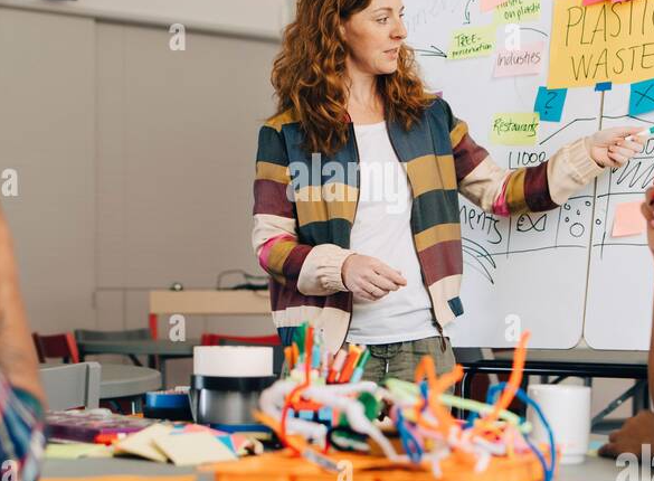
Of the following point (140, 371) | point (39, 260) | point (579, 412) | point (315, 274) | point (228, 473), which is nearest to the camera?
point (228, 473)

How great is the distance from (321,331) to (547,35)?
102 centimetres

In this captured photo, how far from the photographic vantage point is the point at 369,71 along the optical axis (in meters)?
2.94

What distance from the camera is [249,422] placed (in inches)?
70.3

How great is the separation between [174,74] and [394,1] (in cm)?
511

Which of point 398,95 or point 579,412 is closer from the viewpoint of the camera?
point 579,412

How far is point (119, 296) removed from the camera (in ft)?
25.0

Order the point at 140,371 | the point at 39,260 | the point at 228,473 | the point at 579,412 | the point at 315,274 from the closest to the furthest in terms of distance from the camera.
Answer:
the point at 228,473, the point at 579,412, the point at 315,274, the point at 140,371, the point at 39,260

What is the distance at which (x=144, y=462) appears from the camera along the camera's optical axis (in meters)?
1.56

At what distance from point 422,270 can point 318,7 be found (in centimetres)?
65

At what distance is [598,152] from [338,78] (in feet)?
2.07

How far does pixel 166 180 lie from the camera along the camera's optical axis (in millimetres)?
7866

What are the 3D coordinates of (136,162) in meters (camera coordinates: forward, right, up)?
(7.75, -1.13, 0.46)

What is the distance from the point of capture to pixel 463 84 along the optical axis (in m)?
3.39

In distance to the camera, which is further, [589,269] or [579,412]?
[589,269]

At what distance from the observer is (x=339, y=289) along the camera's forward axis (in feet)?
8.88

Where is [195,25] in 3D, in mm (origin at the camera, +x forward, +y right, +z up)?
(7852, -796, 1300)

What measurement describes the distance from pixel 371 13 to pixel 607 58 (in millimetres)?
630

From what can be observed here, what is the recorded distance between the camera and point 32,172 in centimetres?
726

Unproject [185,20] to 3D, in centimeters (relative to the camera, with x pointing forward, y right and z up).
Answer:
(780, -85, 132)

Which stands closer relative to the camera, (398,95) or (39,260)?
(398,95)

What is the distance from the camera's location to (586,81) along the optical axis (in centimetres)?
317

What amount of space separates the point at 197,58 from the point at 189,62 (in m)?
0.06
